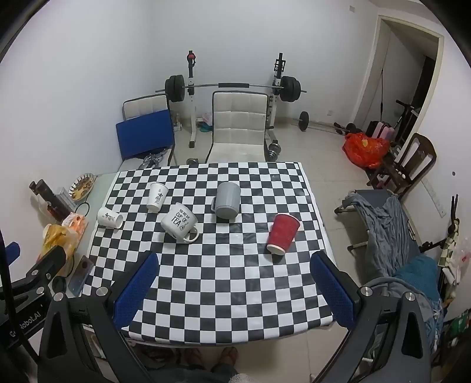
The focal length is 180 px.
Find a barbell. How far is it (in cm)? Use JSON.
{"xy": [290, 89], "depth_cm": 170.3}
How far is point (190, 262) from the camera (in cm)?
53.2
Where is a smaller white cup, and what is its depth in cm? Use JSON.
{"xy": [107, 217], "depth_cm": 54.4}
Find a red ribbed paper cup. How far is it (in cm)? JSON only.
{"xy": [285, 228], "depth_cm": 53.7}
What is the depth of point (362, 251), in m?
1.31
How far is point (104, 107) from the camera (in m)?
0.91
